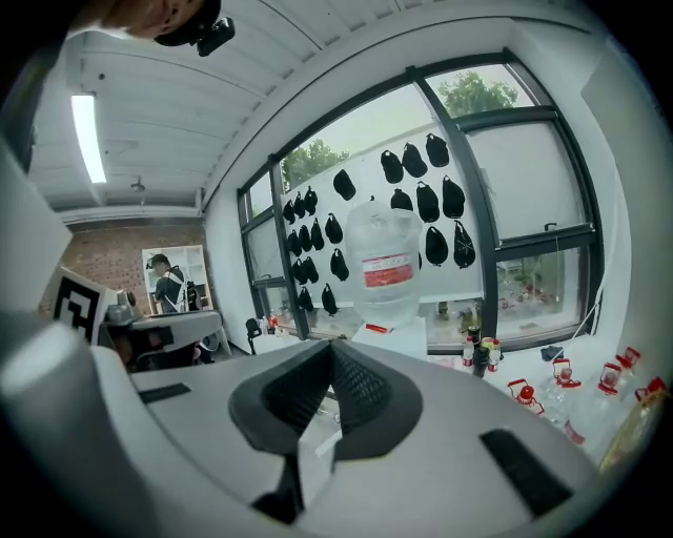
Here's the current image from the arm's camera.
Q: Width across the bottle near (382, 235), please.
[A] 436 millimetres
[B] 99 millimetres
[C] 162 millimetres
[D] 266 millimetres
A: [D] 266 millimetres
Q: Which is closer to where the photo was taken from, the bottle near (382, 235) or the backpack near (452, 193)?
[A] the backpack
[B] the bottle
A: [B] the bottle
